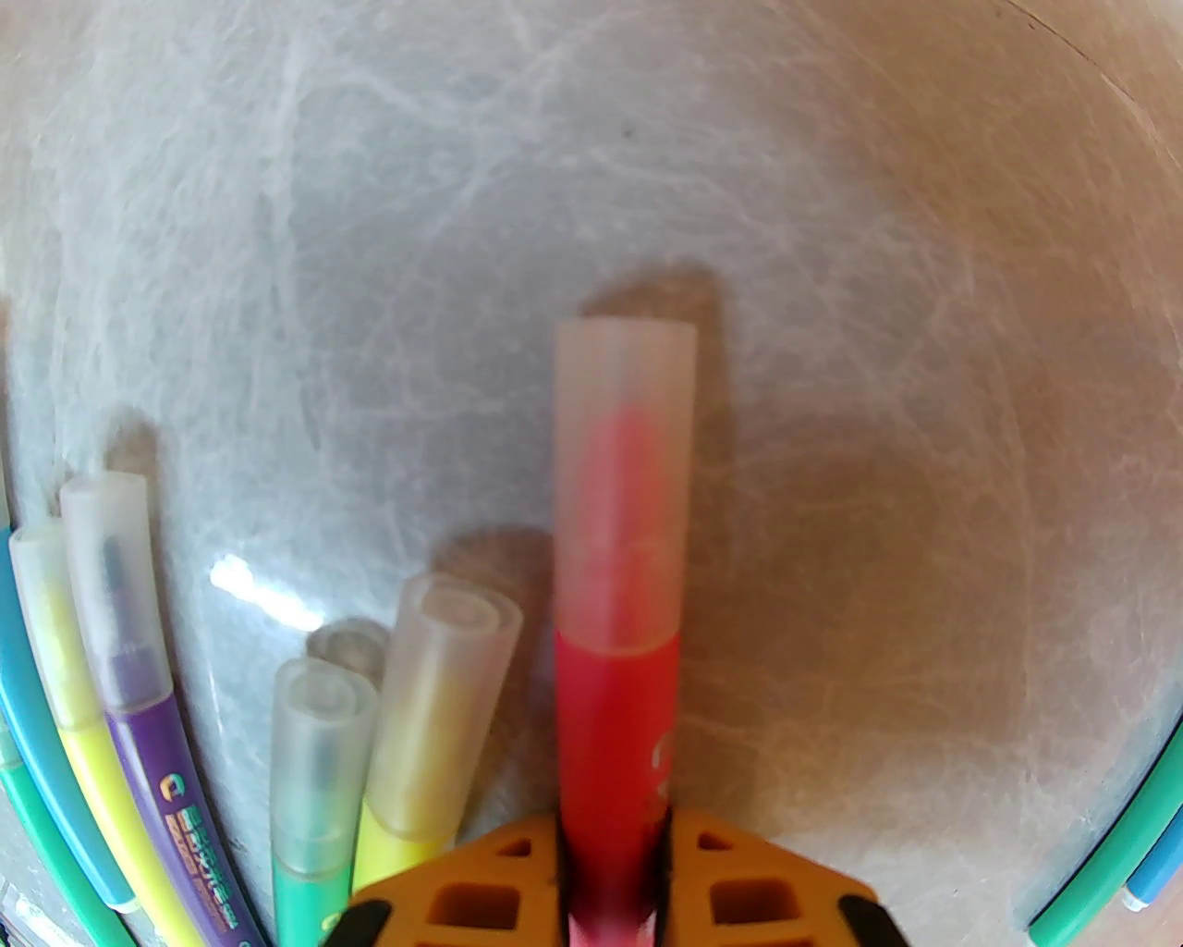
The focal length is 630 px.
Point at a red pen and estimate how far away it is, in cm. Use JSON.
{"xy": [622, 373], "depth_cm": 6.5}
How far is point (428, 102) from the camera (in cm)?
6.3
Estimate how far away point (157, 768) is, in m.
0.077
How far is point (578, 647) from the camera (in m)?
0.071
